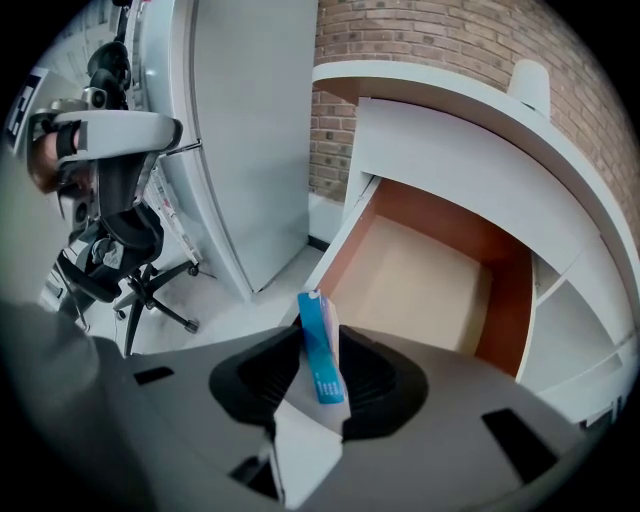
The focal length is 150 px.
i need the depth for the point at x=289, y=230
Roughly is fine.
767 millimeters
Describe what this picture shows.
A gripper holds a small blue and white box near an open, empty drawer in a white furniture unit, with a brick wall behind it and an office chair off to the left.
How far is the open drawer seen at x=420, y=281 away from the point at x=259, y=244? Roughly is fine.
579 millimeters
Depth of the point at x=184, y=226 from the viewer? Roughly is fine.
578 millimeters
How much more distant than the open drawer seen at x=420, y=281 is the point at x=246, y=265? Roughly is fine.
365 millimeters
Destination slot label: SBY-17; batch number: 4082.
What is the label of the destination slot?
The destination slot label is SBY-17.
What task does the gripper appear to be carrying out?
Putting an item into a drawer
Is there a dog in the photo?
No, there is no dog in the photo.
